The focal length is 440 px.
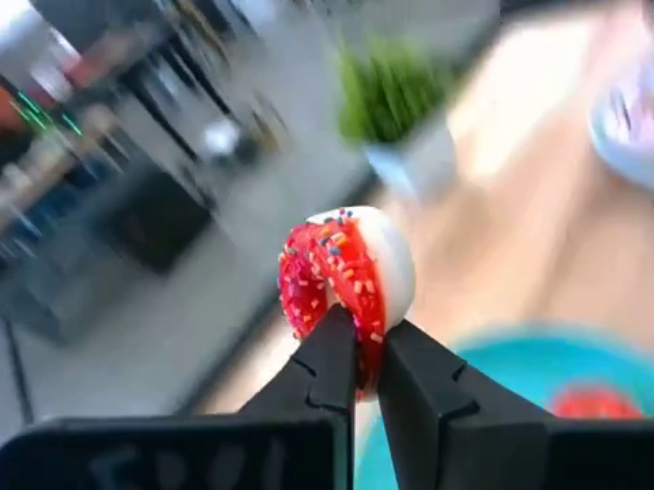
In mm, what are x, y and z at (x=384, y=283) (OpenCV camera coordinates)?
(13, 8, 96)

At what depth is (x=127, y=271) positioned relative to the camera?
3.118 meters

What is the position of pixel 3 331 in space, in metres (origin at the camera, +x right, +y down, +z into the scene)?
(-2.620, 0.701, 3.542)

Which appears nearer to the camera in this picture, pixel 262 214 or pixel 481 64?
pixel 481 64

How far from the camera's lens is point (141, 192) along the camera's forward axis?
256.1cm

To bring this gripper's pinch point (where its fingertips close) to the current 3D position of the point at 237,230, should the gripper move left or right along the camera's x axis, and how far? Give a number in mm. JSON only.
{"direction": "left", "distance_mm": 550}

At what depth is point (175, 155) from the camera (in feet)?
11.552

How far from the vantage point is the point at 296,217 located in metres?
2.422

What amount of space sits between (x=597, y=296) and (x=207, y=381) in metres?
0.343

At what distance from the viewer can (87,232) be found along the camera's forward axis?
2866 millimetres

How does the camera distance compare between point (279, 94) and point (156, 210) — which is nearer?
point (156, 210)

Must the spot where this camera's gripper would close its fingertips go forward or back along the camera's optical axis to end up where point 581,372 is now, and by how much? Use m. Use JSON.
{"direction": "forward", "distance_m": 0.147}

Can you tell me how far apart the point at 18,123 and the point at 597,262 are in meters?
3.613

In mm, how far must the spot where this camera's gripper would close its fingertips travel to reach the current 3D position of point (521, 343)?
217

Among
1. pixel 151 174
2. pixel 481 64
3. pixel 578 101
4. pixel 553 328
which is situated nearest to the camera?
pixel 553 328

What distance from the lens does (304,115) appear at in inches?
132.76

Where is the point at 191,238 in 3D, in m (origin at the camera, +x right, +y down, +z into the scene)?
(-0.851, -0.037, 2.775)

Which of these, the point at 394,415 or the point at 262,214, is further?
the point at 262,214

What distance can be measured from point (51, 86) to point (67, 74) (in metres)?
0.137

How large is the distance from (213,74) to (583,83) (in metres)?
3.547

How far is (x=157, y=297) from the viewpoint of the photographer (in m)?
2.624

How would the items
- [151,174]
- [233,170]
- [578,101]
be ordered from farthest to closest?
[233,170] > [151,174] > [578,101]

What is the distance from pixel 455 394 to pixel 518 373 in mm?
244

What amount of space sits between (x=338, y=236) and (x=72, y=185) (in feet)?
10.596

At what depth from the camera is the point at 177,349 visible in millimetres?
2142

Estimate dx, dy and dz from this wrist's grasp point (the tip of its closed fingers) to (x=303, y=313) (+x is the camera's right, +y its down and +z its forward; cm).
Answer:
(-1.7, -0.1, 1.1)

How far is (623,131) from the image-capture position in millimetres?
336
